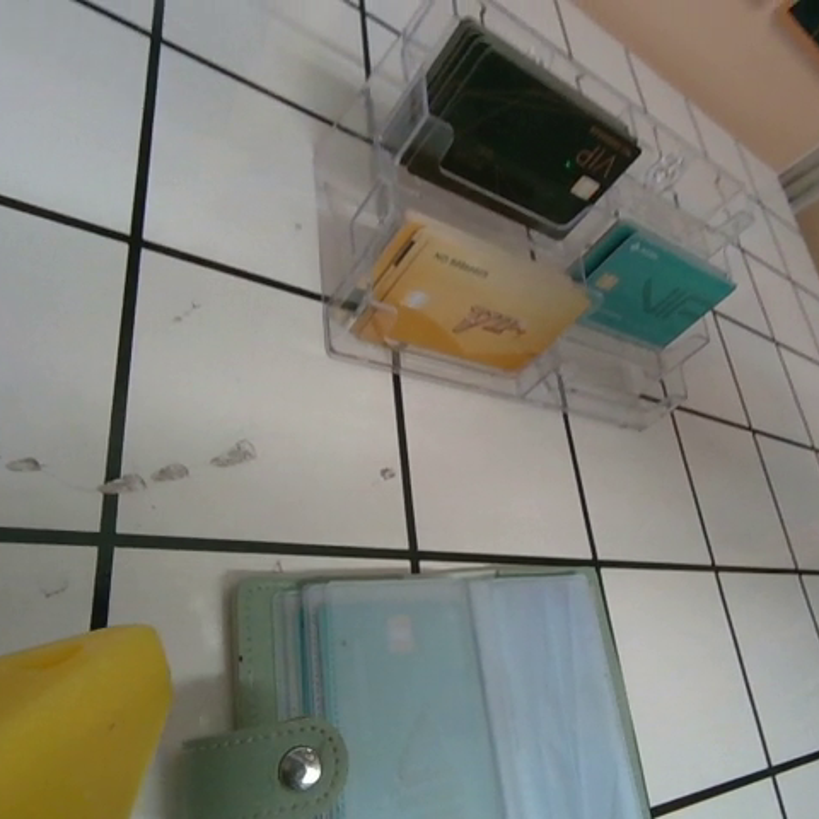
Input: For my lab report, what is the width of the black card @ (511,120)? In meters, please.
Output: For the black card @ (511,120), the width is 0.054m.
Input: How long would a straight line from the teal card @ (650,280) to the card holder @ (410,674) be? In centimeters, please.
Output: The straight-line distance between the teal card @ (650,280) and the card holder @ (410,674) is 20.6cm.
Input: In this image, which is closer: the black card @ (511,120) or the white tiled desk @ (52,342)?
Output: Looking at the black card @ (511,120) and the white tiled desk @ (52,342), what sits nearer the lens is the white tiled desk.
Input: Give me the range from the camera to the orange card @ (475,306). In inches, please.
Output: From the lens, the orange card @ (475,306) is about 10.5in away.
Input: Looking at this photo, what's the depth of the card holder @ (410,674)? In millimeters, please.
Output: The camera is separated from the card holder @ (410,674) by 211mm.
